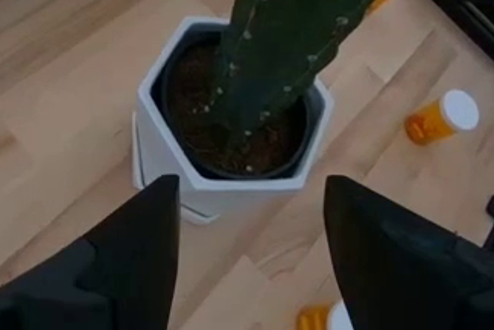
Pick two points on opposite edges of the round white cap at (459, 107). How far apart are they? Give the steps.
True size ~ 4.4 cm
Endpoints: (459, 90), (459, 130)
Apparent size = 130 - 90 = 40 px
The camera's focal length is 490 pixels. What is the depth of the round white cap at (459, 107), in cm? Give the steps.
Depth = focal length * true size / apparent size = 490 * 4.4 / 40 = 53.9 cm
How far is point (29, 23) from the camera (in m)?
0.465
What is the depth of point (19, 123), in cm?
43.0
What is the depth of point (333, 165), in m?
0.521
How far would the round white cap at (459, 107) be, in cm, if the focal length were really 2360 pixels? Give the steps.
Depth = focal length * true size / apparent size = 2360 * 4.4 / 40 = 259.6 cm
